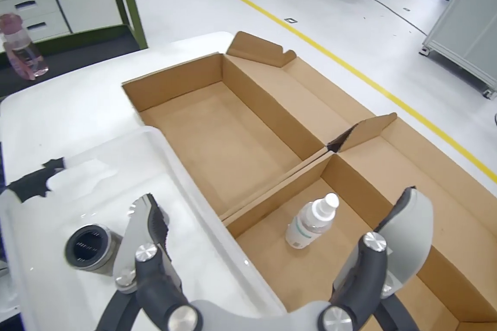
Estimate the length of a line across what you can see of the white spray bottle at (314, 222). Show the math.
Actual span: about 3.9 cm
Endpoints: (301, 207), (324, 233)
Span in pixels = sqrt((324 - 301)^2 + (233 - 207)^2) = 35 px
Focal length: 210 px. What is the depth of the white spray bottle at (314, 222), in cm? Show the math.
Depth = focal length * actual span / span in pixels = 210 * 3.9 / 35 = 23.4 cm
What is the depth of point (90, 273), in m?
0.267
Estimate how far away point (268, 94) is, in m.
0.384
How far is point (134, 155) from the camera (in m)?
0.283
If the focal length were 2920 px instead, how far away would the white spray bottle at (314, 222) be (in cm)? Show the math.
Depth = focal length * actual span / span in pixels = 2920 * 3.9 / 35 = 325.4 cm
